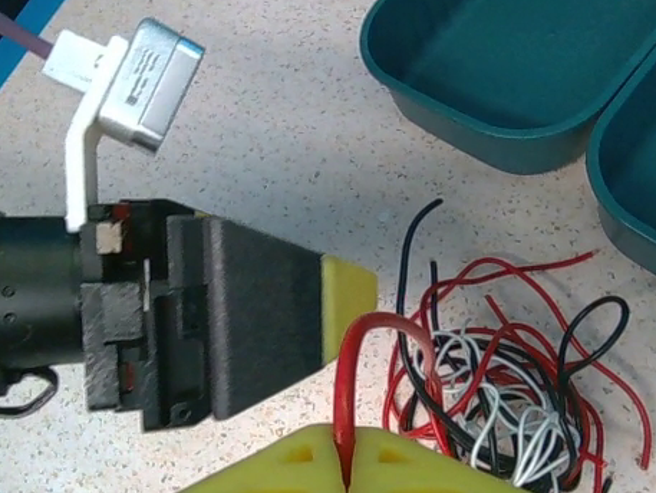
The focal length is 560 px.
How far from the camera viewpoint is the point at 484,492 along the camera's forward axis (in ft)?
0.22

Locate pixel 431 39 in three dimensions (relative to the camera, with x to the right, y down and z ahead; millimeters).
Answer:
(76, -151, 408)

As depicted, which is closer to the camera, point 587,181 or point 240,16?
point 587,181

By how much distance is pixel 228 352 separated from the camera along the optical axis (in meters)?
0.16

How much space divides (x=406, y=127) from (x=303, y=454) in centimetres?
34.5

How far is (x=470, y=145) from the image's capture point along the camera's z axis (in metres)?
0.34

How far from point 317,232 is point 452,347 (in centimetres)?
12.6

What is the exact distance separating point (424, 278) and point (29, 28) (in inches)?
21.39

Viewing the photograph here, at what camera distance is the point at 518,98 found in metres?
0.38

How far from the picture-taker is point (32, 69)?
580 mm

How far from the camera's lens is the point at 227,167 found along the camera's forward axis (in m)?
0.44

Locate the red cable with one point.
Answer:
(345, 387)

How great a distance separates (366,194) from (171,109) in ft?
0.68

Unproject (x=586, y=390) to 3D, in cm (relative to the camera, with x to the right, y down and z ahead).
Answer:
(13.8, 7.7, 29.6)

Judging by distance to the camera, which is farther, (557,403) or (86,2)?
(86,2)

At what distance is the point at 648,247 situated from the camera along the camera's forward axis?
0.27 metres

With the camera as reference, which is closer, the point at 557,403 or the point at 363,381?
the point at 557,403

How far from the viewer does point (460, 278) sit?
342 mm
